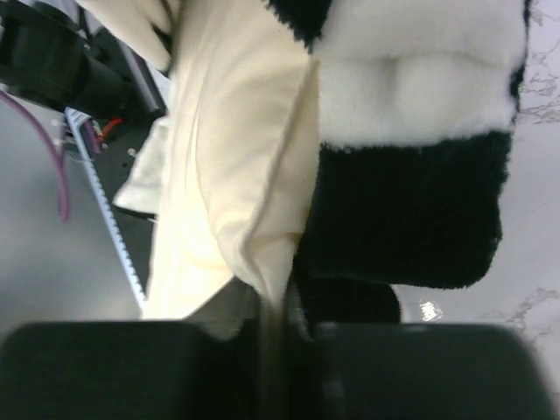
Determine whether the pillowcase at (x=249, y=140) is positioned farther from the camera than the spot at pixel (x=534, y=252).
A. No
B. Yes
A.

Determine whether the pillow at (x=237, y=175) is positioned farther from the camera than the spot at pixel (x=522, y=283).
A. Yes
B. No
B.

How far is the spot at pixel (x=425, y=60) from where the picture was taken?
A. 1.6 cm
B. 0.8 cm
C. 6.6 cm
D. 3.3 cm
C.

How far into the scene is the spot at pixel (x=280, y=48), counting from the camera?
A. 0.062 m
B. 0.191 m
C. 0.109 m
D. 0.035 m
C.

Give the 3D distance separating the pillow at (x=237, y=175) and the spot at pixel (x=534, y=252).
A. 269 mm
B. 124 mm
A.

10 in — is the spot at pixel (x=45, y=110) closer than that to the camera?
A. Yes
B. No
B.

